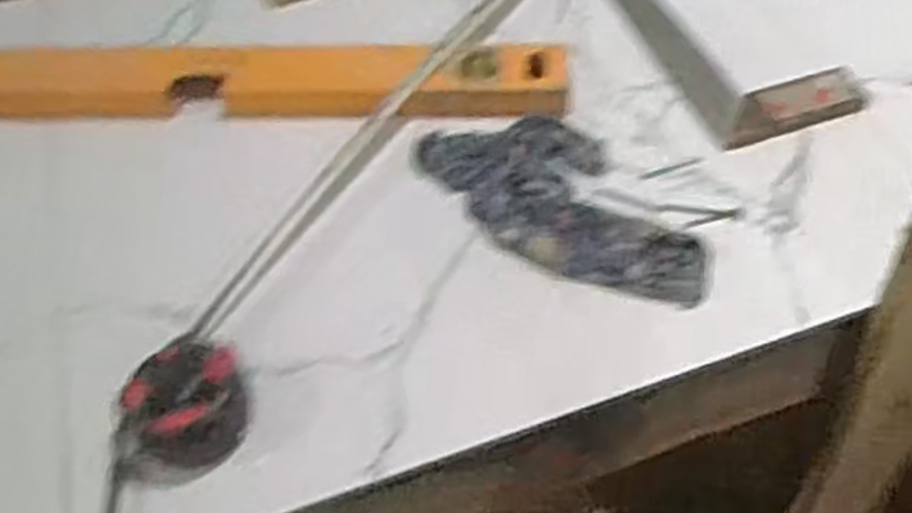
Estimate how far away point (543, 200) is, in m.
0.694
